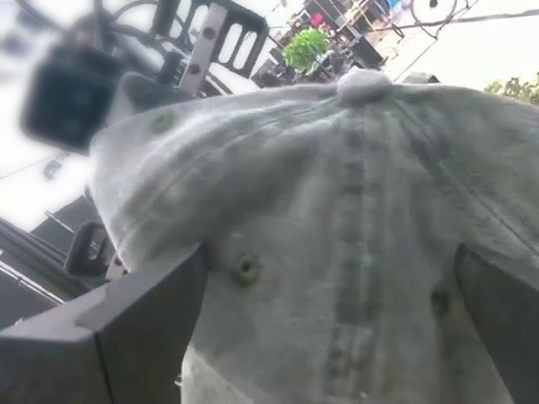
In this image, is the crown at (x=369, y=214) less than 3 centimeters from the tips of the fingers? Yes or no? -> yes
